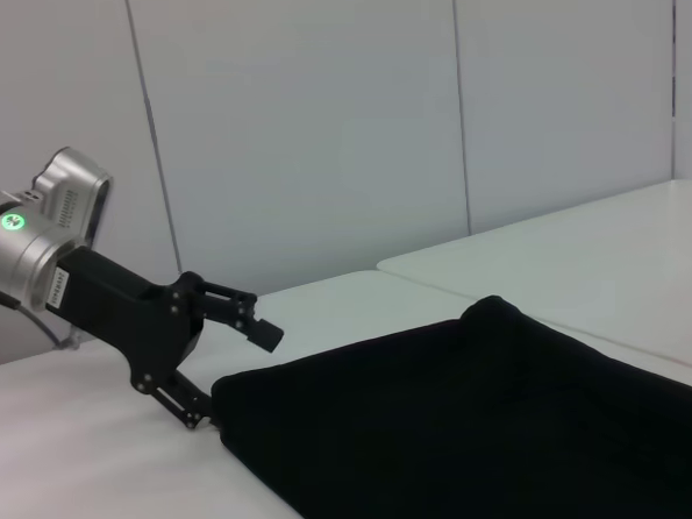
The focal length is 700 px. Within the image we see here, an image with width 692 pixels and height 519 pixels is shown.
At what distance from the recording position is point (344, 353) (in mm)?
557

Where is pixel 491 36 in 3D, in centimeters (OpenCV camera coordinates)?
(19.5, -30.0, 95.0)

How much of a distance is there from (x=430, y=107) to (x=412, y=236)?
6.79 inches

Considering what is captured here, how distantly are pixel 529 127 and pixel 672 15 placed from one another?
1.041 ft

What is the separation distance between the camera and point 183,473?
1.468 ft

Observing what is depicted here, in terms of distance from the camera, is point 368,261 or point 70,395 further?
point 368,261

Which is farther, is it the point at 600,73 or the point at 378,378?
the point at 600,73

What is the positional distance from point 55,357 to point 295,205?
12.84 inches

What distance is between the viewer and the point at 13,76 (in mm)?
717

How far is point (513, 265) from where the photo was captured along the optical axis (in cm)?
79.6

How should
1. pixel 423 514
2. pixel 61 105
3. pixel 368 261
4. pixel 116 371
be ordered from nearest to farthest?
1. pixel 423 514
2. pixel 116 371
3. pixel 61 105
4. pixel 368 261

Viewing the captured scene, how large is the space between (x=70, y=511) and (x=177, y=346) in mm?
115

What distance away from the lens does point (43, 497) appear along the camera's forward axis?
1.444 feet

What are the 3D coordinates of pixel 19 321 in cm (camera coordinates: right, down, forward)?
(-34.3, 6.5, 75.4)

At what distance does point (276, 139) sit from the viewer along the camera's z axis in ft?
2.772

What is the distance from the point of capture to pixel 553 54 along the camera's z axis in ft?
3.287

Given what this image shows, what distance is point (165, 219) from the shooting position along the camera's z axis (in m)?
0.805

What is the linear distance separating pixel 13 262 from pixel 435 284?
429 mm

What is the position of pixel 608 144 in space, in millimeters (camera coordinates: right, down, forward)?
(404, -176, 1083)

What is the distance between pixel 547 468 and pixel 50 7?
0.642m

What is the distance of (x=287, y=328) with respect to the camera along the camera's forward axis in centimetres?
68.4

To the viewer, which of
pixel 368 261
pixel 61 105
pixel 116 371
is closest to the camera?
pixel 116 371

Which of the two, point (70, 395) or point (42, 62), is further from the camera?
point (42, 62)
